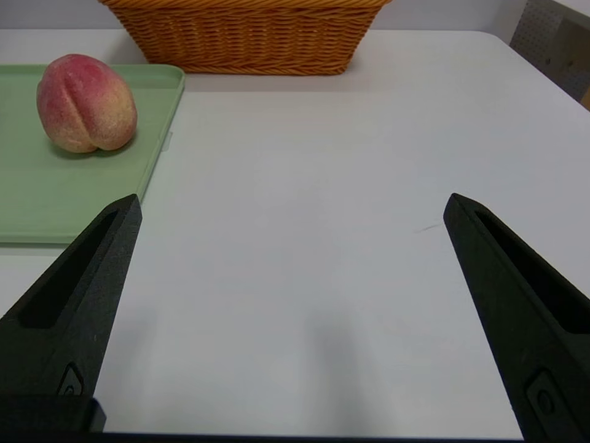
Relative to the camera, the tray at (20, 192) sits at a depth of 29.4 centimeters.
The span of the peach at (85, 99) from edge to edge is 6.9 centimeters.
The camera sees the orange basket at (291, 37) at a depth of 41.0 centimeters.
